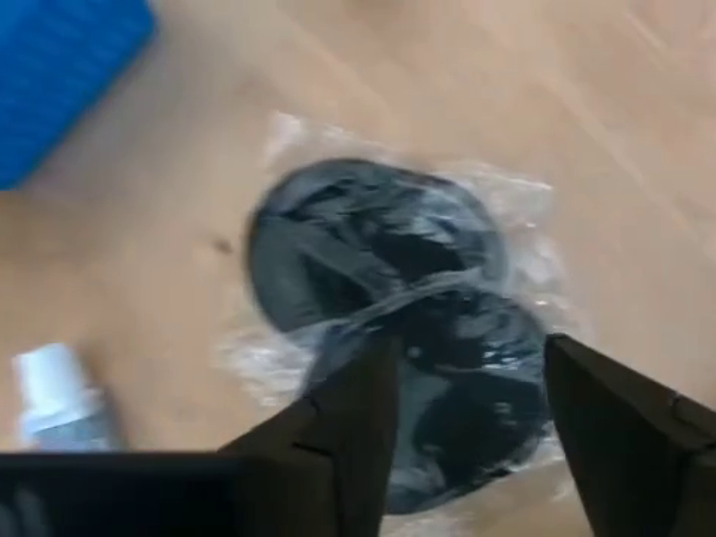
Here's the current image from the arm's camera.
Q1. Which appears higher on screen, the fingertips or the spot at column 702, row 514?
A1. The fingertips are higher in the image.

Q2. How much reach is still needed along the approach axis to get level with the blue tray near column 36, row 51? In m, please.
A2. 0.062 m or so.

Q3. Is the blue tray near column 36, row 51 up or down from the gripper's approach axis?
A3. Shift up.

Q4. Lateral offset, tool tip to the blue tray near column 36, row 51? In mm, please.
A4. Maybe 128 mm left.

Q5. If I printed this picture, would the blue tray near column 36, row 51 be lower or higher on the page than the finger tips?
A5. In the picture, the blue tray near column 36, row 51 appears higher than the finger tips.

